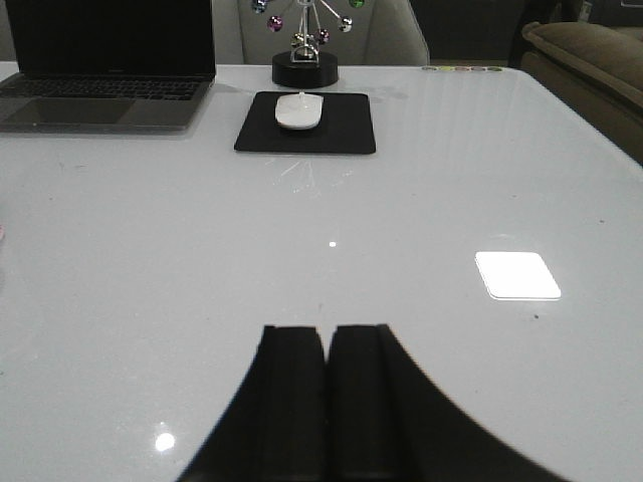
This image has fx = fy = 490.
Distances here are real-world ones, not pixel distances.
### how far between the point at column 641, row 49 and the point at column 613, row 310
~113.4 centimetres.

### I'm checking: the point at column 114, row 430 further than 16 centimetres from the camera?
Yes.

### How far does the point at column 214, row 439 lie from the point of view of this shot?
~7.7 centimetres.

